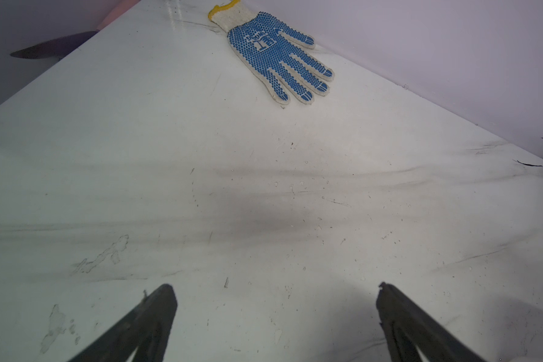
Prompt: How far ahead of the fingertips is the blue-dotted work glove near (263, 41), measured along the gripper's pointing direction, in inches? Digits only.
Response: 13.4

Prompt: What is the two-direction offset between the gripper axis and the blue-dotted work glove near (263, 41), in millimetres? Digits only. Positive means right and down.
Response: [-28, -126]

